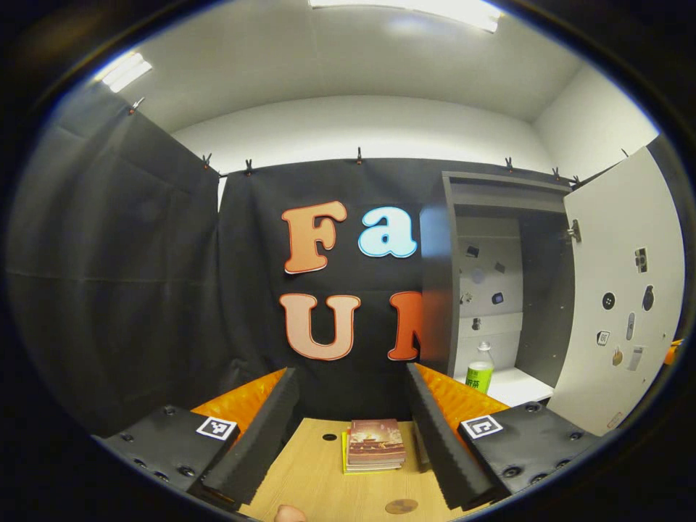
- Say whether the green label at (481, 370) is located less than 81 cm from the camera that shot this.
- yep
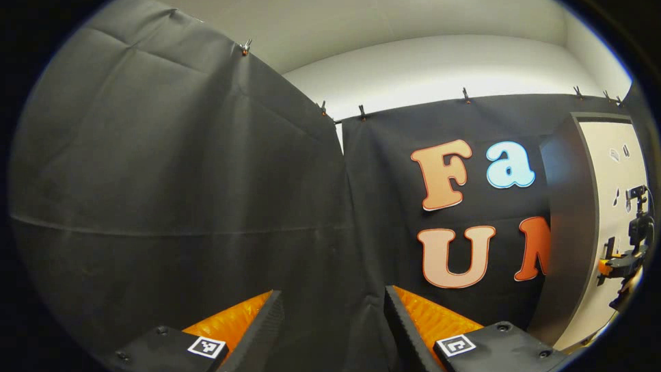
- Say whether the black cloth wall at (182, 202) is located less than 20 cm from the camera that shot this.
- nope
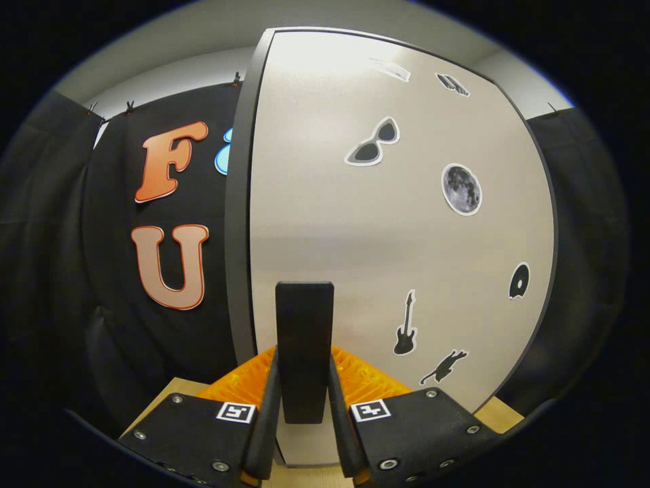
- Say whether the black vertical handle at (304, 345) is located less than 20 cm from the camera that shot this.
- yep
